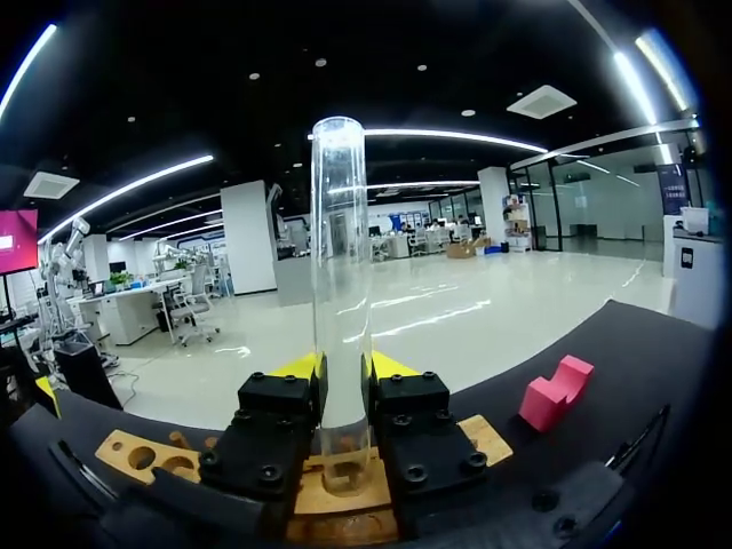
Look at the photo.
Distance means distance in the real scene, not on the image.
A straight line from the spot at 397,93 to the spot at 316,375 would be 3.93 m long.
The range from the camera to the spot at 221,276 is 4.68 m.
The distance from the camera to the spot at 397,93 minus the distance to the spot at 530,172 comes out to -1.62 m.
